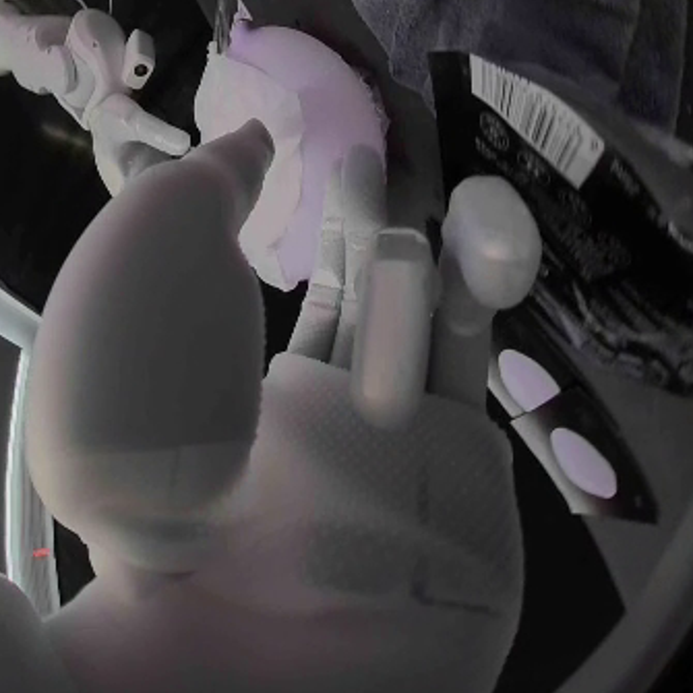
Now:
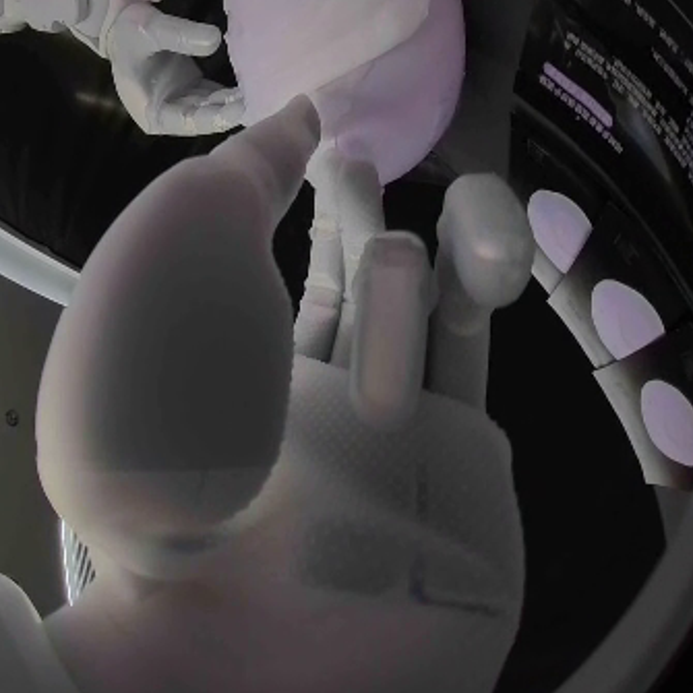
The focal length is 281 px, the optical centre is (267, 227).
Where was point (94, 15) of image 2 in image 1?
[80, 90]
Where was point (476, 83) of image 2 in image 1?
[401, 191]
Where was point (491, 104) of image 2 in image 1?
[413, 208]
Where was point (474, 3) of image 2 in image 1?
[398, 135]
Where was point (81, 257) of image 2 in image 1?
[37, 292]
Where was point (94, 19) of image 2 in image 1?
[80, 93]
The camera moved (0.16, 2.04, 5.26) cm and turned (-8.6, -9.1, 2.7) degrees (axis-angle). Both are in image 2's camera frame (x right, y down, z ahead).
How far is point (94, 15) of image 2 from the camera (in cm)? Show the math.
In image 1: (80, 90)
Lens distortion: too large to triangulate
Depth by eye ≈ 24.3 cm
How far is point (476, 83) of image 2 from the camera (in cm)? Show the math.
In image 1: (401, 191)
Lens distortion: too large to triangulate
Depth by eye ≈ 18.4 cm
